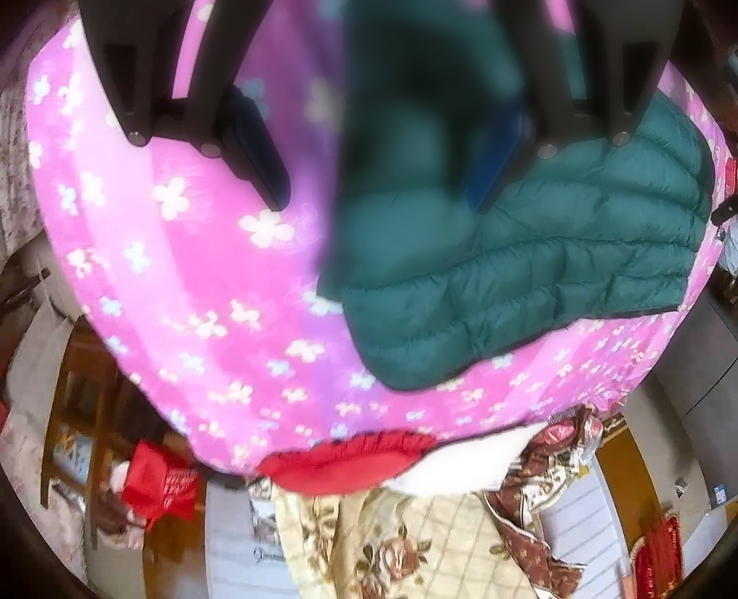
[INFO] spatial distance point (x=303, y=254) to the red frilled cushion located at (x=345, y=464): 47.5 centimeters.
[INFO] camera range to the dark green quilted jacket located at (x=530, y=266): 17.0 centimeters.
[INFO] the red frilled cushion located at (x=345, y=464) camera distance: 49.5 centimeters.
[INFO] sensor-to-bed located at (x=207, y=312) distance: 26.3 centimeters.
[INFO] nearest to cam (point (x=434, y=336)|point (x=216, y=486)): Point (x=434, y=336).
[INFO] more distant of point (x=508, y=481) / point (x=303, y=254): Point (x=508, y=481).
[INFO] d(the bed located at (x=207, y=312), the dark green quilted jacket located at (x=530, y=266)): 30.6 centimeters.
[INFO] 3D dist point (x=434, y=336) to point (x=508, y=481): 96.4 centimeters.
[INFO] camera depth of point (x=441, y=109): 10.8 centimeters.
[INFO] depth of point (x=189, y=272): 23.0 centimeters.
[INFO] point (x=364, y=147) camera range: 11.6 centimeters.
